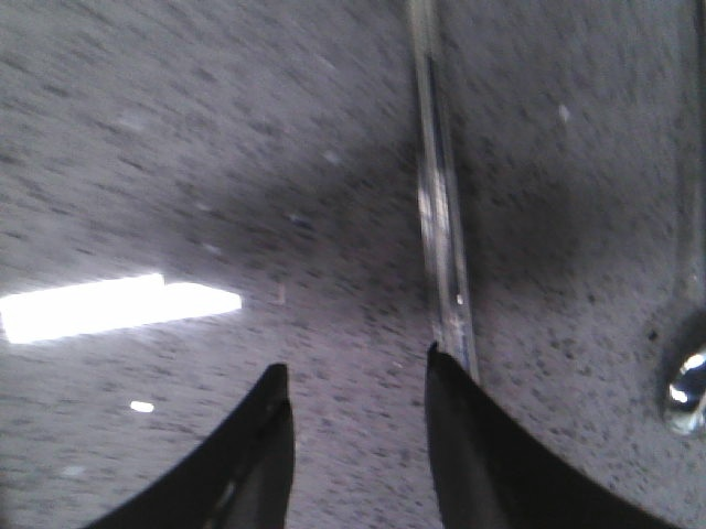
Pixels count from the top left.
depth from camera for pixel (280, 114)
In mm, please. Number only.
160
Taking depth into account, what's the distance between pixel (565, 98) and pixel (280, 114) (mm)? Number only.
87
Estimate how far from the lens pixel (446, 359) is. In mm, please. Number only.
113
